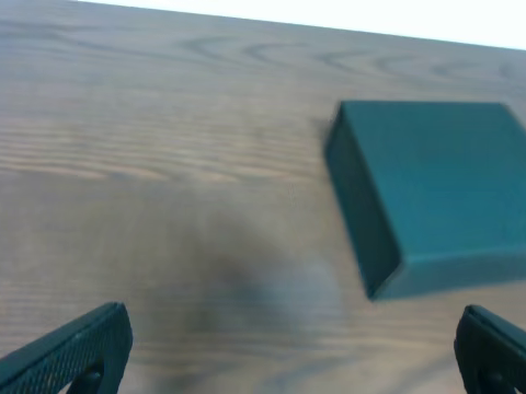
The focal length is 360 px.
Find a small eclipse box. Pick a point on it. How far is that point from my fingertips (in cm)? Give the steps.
Where the fingertips would meet: at (287, 323), depth ≈ 9.5 cm
Small eclipse box: at (467, 215), depth ≈ 29.0 cm
Forward = object depth - fingertip depth = 29.0 - 9.5 = 19.5 cm
Right of the fingertips ≈ 14.5 cm
Down from the fingertips ≈ -1.9 cm
Total distance = √(forward² + right² + down²) = √(19.5² + 14.5² + (-1.9)²) = 24.4 cm
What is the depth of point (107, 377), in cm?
8.5
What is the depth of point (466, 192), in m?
0.30
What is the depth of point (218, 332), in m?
0.28
